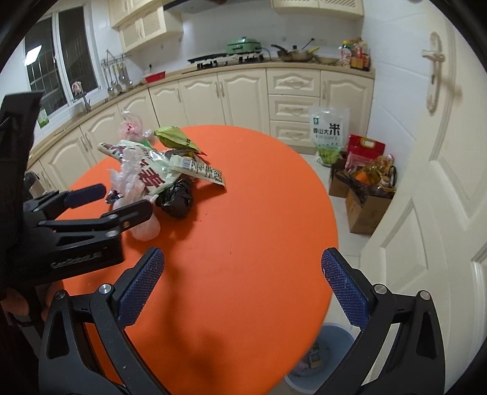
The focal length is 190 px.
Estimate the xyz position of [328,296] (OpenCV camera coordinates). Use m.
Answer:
(0.073, 0.085, 0.129)

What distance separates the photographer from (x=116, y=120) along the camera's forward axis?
126.2 centimetres

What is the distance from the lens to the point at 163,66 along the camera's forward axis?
5.682ft

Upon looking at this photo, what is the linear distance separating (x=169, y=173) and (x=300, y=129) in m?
1.403

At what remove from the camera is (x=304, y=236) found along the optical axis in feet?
0.592

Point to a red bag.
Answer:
(366, 149)

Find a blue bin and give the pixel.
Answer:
(326,365)

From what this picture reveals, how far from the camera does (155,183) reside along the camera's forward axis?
0.189 metres

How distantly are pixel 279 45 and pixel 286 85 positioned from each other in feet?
1.951

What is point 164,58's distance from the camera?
5.431 ft

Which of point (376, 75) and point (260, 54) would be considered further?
point (260, 54)

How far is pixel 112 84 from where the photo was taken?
151.2 cm

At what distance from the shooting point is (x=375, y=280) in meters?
0.537

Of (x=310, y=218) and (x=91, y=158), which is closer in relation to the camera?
(x=310, y=218)

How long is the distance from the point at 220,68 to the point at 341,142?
1100mm

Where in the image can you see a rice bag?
(329, 133)

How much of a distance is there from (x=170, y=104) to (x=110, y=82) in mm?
959

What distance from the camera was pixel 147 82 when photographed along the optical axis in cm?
154.3

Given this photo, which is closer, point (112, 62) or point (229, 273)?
point (229, 273)

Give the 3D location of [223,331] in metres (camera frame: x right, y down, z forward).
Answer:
(-0.014, 0.107, 0.119)
